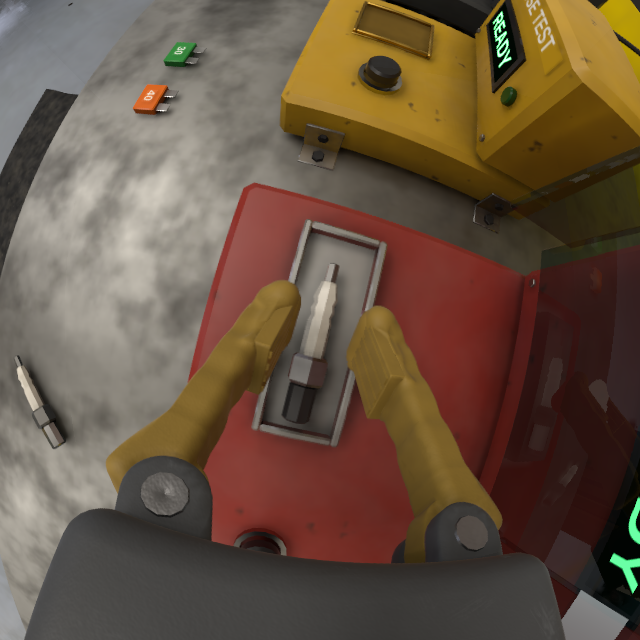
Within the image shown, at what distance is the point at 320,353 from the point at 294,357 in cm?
1.3

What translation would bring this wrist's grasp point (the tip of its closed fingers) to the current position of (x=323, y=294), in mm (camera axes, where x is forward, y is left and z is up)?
(19, 0, 14)

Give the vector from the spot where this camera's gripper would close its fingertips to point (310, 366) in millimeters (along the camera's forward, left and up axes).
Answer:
(12, 6, -19)

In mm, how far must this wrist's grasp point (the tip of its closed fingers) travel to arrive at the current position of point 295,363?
28

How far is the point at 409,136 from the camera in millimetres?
188

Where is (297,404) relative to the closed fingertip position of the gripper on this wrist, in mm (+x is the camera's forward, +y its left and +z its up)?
(14, 13, -38)

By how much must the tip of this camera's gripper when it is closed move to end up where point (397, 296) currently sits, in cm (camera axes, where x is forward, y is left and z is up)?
(4.1, -4.1, 1.5)

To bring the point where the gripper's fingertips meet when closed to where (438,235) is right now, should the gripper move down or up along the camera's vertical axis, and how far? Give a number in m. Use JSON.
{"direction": "up", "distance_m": 0.068}

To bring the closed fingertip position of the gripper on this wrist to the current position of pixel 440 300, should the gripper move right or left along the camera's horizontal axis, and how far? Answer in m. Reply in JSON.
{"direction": "right", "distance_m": 0.068}

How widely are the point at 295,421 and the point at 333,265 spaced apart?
0.078 meters

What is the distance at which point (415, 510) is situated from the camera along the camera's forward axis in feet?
0.253

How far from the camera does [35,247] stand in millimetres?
192

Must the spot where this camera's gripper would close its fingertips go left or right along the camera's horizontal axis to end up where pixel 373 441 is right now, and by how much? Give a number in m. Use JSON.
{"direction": "right", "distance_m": 0.028}

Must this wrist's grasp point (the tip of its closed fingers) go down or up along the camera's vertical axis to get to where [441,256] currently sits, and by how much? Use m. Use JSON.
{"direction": "up", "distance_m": 0.040}

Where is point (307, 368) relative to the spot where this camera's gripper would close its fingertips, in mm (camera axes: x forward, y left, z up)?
(13, 8, -20)

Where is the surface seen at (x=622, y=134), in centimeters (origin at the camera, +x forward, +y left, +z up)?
(10.0, -16.5, 10.1)

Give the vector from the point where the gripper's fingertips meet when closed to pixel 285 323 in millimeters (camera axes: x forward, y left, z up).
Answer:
(-24, 14, 1)

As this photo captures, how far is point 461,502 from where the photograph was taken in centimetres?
6.3

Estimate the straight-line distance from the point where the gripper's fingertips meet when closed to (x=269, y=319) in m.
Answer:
0.034
